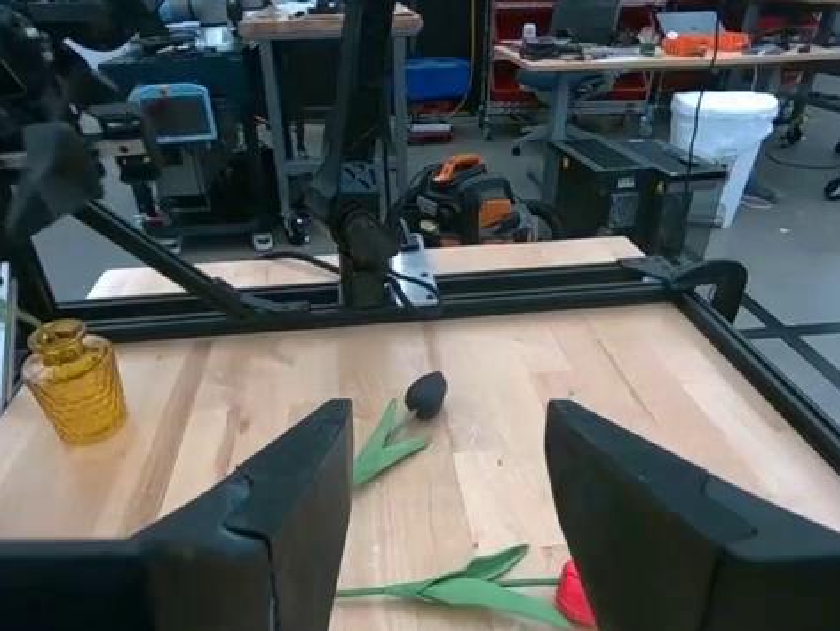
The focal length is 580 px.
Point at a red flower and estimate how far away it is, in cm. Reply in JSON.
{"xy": [570, 601], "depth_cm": 35.3}
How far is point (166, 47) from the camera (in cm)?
245.2
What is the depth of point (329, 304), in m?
0.667
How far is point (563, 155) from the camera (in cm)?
236.1
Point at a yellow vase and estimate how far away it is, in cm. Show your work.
Pixel: (70, 372)
Edge pixels: (57, 320), (87, 441)
Size in pixels = √((87 − 57)² + (441 − 320)²) = 125 px
True size ≈ 10.9 cm
Depth = focal length × true size ÷ size in pixels = 580 × 10.9 ÷ 125 = 50.6 cm
